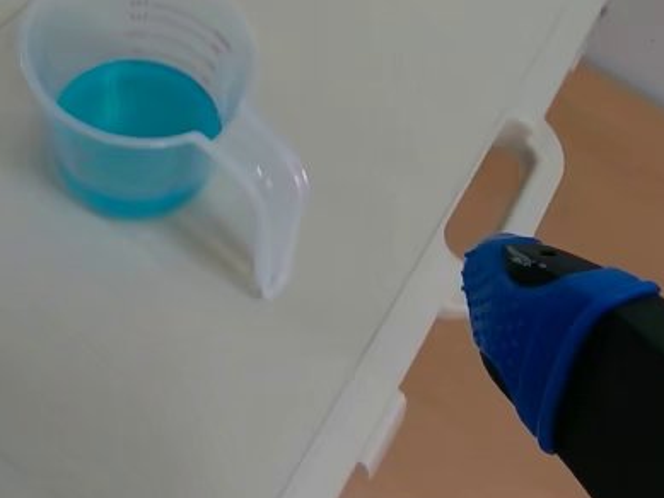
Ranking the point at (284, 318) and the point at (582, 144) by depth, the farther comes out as the point at (582, 144).
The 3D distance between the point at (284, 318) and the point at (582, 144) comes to 20.9 inches.
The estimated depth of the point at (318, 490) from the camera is 11.4 inches.
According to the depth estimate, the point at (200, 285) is 12.2 inches from the camera.
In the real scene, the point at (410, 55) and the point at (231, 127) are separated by 7.2 inches, point to point.
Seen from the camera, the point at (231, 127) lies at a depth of 10.2 inches.
